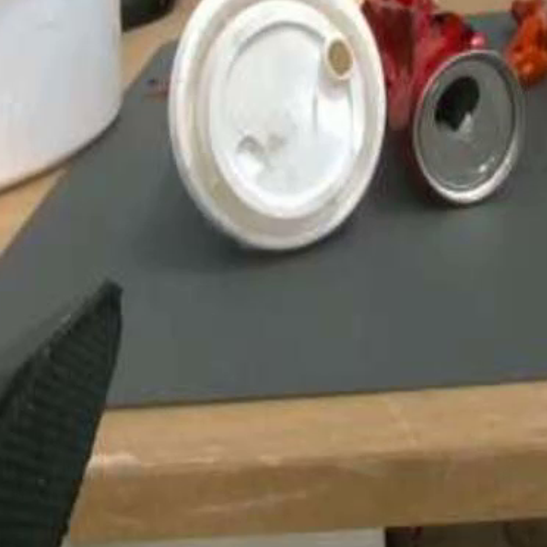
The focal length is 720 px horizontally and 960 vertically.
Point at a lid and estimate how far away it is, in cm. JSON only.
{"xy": [277, 103], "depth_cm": 28.3}
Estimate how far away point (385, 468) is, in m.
0.208
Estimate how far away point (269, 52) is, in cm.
28.1
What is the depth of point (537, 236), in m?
0.298
